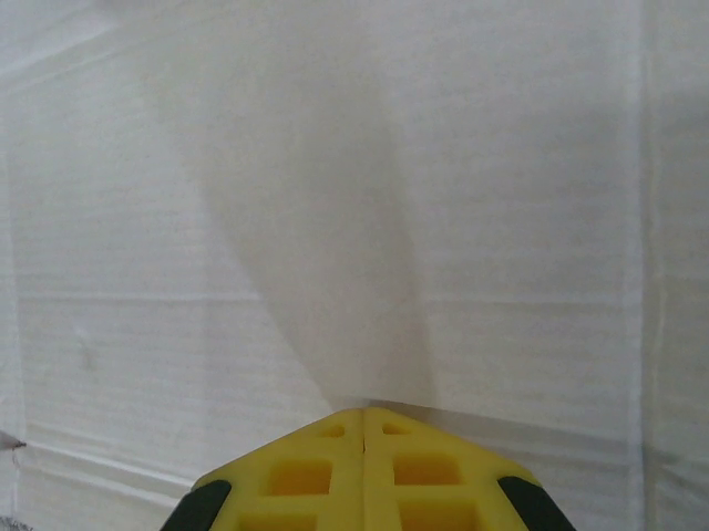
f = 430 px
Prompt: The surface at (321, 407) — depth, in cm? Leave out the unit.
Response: 10.3

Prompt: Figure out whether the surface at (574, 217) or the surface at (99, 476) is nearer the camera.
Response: surface at (574, 217)

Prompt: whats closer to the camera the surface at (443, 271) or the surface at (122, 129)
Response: surface at (443, 271)

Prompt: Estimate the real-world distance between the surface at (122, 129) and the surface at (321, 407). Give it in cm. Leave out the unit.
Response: 9.9

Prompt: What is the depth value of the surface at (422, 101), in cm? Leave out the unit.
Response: 8.9

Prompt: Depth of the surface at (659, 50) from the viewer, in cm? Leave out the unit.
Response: 7.2

